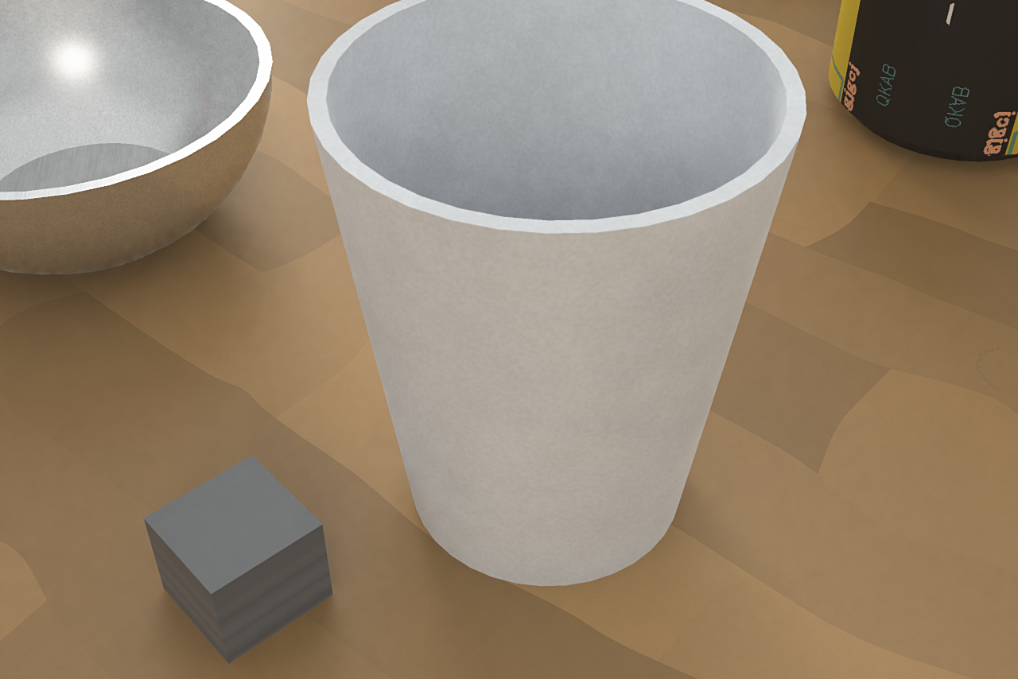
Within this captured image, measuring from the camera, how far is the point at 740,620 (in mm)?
244

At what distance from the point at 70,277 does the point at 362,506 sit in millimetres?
108

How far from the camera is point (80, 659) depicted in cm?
23.7

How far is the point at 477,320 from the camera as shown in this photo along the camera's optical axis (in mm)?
195

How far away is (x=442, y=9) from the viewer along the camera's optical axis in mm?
233

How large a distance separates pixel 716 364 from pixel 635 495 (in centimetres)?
2.9

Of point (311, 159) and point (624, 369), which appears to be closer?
point (624, 369)

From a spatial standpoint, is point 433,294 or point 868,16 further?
point 868,16

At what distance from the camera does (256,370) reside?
29.6 cm

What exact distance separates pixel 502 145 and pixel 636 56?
0.104ft

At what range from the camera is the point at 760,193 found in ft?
0.628

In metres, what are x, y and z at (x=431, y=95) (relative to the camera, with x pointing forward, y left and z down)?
(0.240, 0.014, -0.045)

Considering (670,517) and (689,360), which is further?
(670,517)

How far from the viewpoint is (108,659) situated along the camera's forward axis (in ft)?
0.779

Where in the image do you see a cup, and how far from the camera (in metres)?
(553, 320), 0.192 metres

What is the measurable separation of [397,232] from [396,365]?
0.036 metres

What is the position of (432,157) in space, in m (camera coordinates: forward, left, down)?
(0.246, 0.015, -0.035)

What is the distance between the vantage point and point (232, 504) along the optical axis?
0.238m
